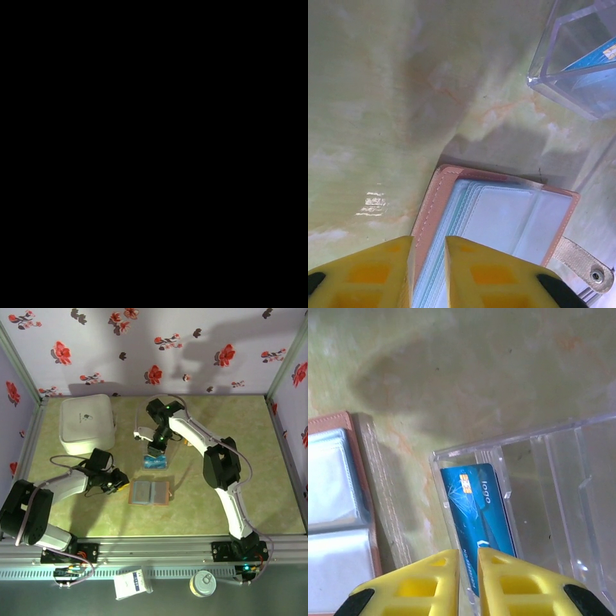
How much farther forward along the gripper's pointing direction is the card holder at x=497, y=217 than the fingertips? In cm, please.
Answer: ~3.7 cm.
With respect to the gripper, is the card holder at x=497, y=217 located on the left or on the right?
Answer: Right.
